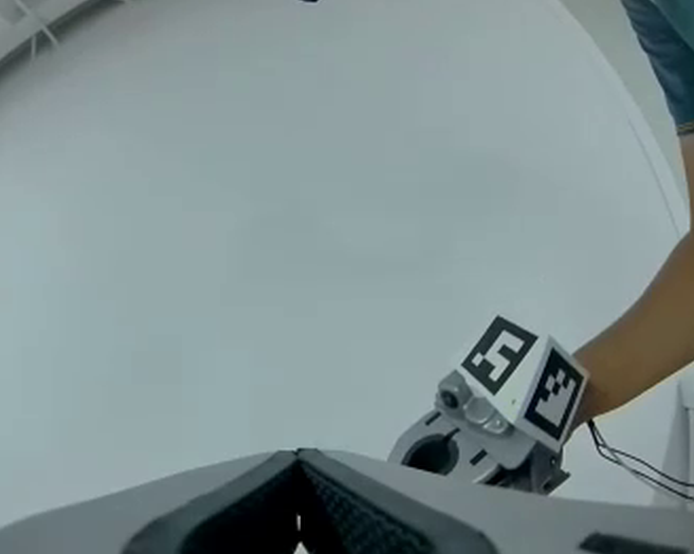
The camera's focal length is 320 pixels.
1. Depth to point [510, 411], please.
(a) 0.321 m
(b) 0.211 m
(b)
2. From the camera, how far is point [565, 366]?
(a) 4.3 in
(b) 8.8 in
(b)
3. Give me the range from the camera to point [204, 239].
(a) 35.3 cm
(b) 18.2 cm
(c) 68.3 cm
(c)
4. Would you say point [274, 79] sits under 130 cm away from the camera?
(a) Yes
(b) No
(a)
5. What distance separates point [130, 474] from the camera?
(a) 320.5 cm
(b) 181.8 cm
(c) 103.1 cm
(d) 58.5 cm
(d)
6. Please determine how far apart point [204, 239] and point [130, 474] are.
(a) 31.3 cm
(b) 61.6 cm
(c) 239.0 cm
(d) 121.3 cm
(b)
